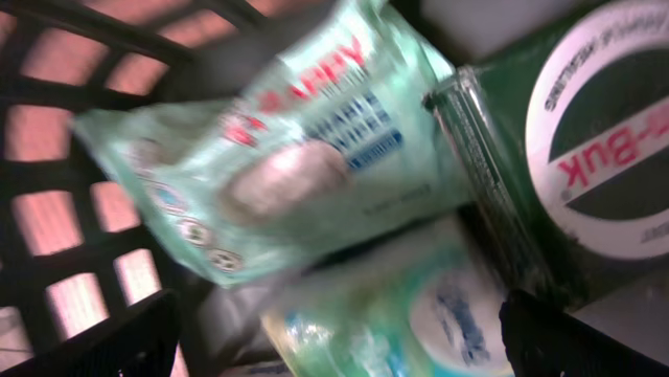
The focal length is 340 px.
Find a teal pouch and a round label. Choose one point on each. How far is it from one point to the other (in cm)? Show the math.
Teal pouch: pixel (270, 176), depth ≈ 10.2 cm
Round label: pixel (598, 111), depth ≈ 7.5 cm
Offset across the image ≈ 7.9 cm
Depth offset = 10.2 - 7.5 = 2.7 cm
Straight-line distance = √(offset across the image² + depth offset²) = √(7.9² + 2.7²) = 8.3 cm
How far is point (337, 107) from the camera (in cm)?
9.3
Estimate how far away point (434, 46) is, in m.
0.111
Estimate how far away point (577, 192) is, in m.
0.077
